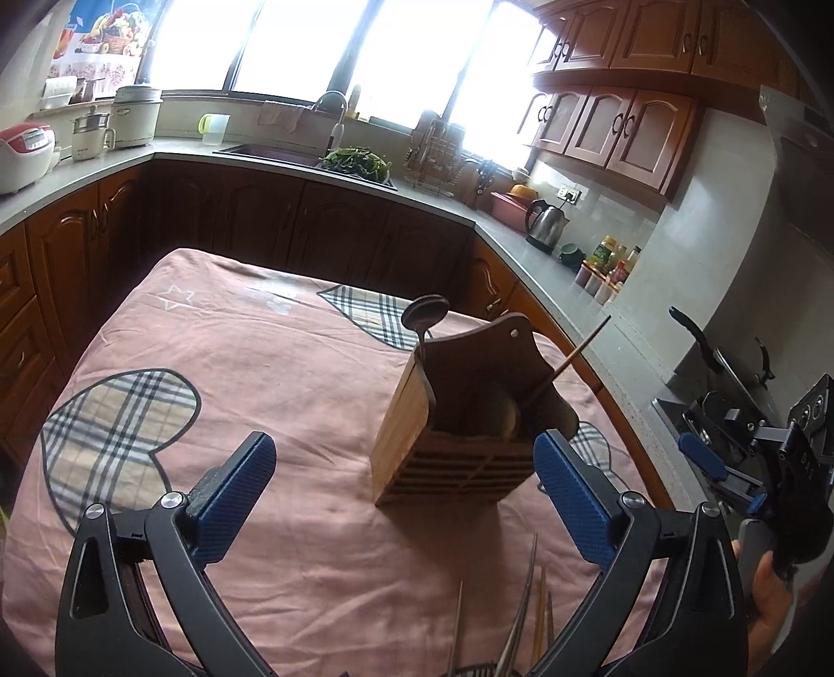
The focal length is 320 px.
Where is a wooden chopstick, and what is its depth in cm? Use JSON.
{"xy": [579, 351], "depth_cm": 27.0}
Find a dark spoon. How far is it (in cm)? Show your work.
Pixel: (425, 315)
Edges: (402, 313), (430, 327)
Span in pixels = √((430 - 402)² + (327 - 313)²) = 31 px
True span ≈ 2.2 cm
Distance from the camera = focal length · true span / span in pixels = 320 · 2.2 / 31 = 22.7 cm
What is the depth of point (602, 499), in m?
0.07
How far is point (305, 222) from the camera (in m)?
1.19
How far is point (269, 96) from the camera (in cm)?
134.2
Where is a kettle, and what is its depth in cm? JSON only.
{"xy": [545, 223], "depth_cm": 133.2}
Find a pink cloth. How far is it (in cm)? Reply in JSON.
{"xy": [208, 364], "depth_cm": 31.3}
